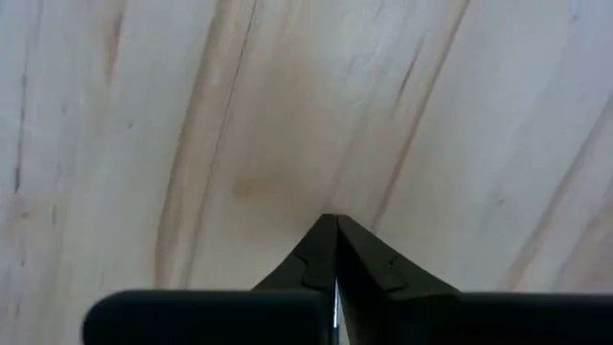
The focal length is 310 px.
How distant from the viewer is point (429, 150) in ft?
0.338

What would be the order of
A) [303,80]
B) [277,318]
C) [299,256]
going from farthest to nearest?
[303,80], [299,256], [277,318]

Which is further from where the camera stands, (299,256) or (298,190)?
(298,190)

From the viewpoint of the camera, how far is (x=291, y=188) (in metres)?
0.102

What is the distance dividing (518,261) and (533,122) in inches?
2.03

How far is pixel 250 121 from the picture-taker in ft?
0.316

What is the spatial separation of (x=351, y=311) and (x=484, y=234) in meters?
0.062

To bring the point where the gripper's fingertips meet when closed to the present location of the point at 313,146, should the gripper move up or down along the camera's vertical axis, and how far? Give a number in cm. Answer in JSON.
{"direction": "up", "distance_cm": 2.8}

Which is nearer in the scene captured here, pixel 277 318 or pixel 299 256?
pixel 277 318

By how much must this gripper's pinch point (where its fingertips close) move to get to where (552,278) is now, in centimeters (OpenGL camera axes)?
(8.4, -2.1, -1.0)

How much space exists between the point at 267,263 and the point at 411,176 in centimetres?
5.7

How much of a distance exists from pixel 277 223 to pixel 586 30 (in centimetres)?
11.7

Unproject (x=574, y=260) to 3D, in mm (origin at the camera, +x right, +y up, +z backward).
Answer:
(102, -33, -118)

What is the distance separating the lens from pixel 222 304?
0.035 meters

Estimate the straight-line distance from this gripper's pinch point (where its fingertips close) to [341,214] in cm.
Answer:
0.6

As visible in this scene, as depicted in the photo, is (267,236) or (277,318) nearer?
(277,318)

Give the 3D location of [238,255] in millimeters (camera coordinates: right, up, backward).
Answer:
(-23, -27, -106)

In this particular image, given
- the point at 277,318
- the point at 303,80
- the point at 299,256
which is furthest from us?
the point at 303,80

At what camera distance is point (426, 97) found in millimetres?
99

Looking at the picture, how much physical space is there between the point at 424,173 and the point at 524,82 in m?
0.043

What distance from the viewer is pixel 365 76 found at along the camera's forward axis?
96 millimetres

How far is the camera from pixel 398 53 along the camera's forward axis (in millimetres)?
95

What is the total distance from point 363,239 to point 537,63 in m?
0.081

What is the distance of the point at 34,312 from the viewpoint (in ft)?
0.344

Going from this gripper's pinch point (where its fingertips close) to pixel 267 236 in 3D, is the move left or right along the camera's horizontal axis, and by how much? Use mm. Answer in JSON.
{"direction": "left", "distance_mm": 24}

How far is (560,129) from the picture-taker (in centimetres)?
10.5

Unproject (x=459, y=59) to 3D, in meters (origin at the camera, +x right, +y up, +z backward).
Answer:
(0.048, 0.036, -0.097)
